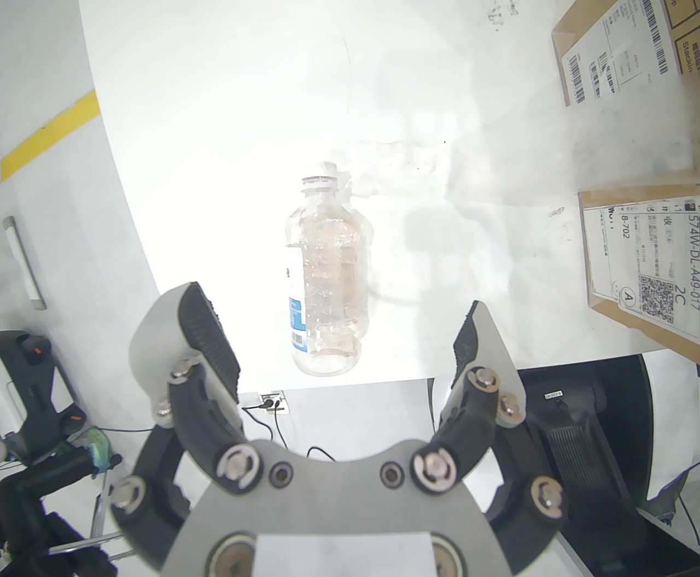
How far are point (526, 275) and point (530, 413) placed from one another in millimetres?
581

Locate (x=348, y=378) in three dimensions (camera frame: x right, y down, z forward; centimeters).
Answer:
(0.9, 10.1, 30.0)

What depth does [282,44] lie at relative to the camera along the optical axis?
0.22 meters

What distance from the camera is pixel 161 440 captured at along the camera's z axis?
7.7cm

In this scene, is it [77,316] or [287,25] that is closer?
[287,25]

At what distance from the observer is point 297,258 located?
21.0 centimetres

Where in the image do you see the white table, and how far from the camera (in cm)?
(219, 109), 25.0 cm

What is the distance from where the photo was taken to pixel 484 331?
0.342ft

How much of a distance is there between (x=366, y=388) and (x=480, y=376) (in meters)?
0.95

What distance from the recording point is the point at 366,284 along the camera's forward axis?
26.7 cm

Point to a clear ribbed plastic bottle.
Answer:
(325, 284)

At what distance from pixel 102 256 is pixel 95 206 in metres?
0.21

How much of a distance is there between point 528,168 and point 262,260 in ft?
0.87

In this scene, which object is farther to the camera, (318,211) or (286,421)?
(286,421)

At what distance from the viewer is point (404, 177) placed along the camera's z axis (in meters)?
0.24

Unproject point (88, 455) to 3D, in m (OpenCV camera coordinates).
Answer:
(-1.355, 0.889, 1.282)

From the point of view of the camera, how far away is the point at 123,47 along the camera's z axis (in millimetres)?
249

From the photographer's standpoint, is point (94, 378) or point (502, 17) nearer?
point (502, 17)

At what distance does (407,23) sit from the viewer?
203 millimetres
